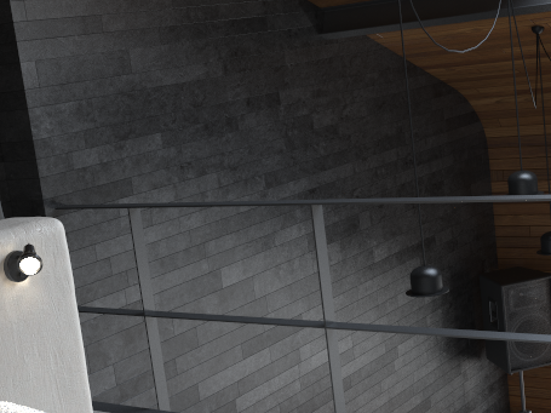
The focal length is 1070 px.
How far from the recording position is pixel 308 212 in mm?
6446

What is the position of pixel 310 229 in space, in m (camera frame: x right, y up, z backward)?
(0.21, -0.14, -6.47)

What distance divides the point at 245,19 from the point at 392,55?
5.40 ft

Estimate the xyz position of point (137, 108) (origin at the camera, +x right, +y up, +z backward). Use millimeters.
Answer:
(-673, 477, -5240)

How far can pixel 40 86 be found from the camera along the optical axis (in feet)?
15.5

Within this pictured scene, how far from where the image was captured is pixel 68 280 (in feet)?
9.92

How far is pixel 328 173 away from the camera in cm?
664

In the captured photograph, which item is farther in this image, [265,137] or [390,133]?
[390,133]

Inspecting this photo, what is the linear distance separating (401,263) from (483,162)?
1.51m

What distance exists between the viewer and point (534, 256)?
8472mm

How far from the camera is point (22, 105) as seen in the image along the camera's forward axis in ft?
15.4

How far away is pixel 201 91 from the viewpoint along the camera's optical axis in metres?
5.64

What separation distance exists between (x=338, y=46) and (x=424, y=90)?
3.75ft

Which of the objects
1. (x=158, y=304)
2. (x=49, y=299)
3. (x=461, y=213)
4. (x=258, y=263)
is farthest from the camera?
(x=461, y=213)

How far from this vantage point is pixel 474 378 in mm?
8295

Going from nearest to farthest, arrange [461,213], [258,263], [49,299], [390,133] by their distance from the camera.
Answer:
[49,299] → [258,263] → [390,133] → [461,213]

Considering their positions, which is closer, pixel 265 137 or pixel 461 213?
pixel 265 137

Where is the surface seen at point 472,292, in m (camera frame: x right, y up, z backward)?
(1.51, -0.66, -8.29)

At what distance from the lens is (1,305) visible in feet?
9.29

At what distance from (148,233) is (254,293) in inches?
37.3

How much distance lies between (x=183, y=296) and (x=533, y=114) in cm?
374

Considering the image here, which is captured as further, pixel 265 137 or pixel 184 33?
pixel 265 137

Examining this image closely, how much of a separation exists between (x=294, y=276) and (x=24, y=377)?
3527 millimetres
